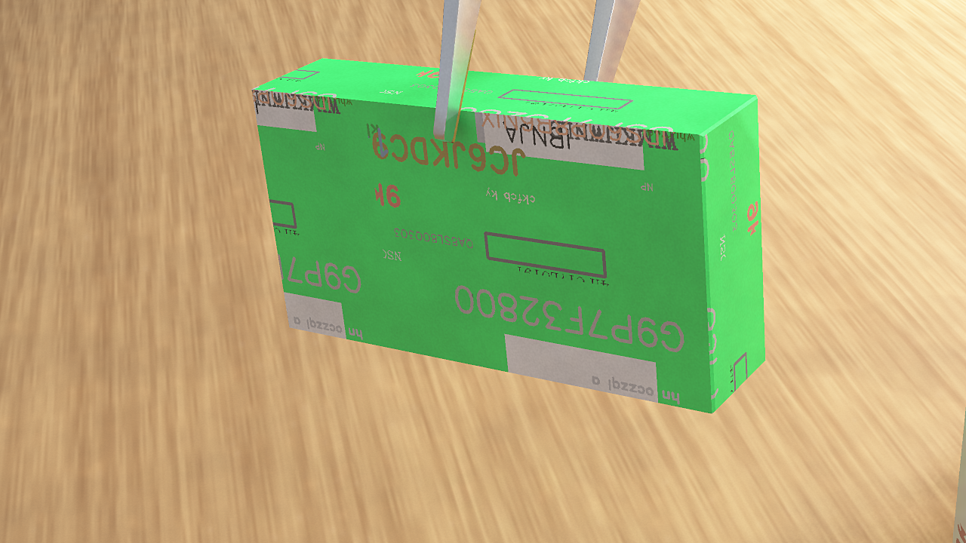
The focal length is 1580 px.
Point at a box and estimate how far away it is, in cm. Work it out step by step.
Location: (523, 225)
Edge pixels: (496, 368), (520, 75)
Size in pixels = √((520 − 496)² + (368 − 75)²) = 294 px
Actual size ≈ 9.8 cm
Distance from the camera = focal length × actual size ÷ size in pixels = 1580 × 9.8 ÷ 294 = 52.7 cm
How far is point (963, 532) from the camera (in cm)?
52.5
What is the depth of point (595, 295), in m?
0.495
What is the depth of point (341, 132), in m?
0.528
